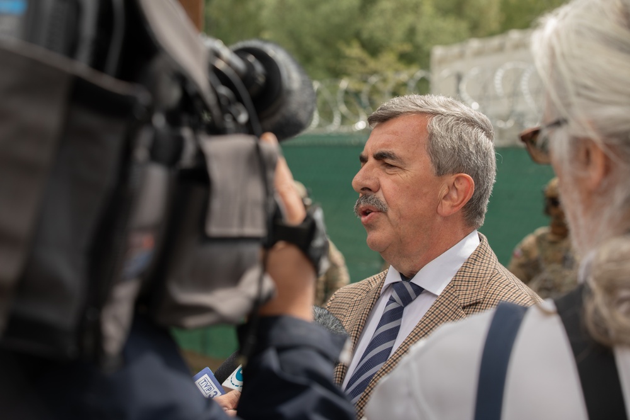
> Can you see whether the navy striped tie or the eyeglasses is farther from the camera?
The navy striped tie
